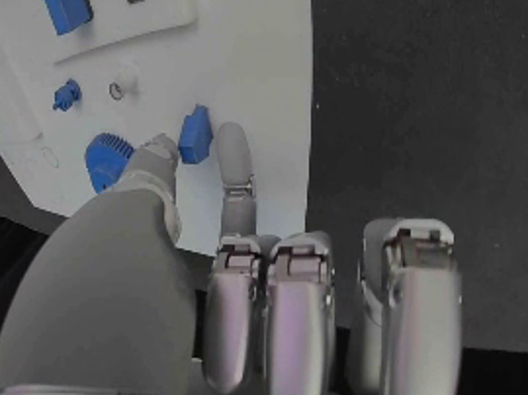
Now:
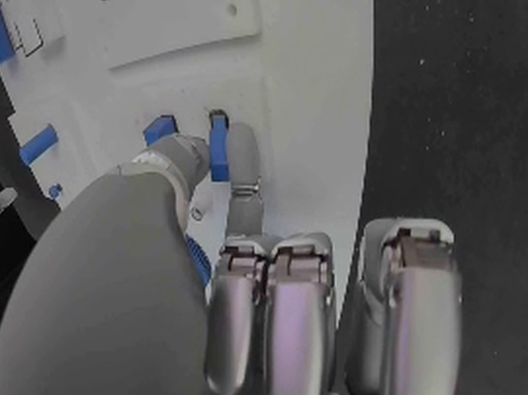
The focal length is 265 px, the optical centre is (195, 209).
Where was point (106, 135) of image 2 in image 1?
[22, 37]
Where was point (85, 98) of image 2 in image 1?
out of view
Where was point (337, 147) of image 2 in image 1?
out of view
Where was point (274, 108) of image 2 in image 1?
out of view
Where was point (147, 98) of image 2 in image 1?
out of view
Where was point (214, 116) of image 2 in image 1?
out of view
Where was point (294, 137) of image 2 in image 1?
out of view
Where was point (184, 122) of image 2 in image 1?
out of view
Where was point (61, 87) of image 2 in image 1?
out of view
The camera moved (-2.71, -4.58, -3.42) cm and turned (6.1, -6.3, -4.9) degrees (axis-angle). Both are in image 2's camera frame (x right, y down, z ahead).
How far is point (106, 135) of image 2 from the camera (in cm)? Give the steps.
Same point in image 1: (22, 37)
Lens distortion: too large to triangulate
Estimated depth ≈ 21.8 cm
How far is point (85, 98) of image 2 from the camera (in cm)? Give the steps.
Same point in image 1: out of view, so can't triangulate
Estimated depth ≈ 20.8 cm
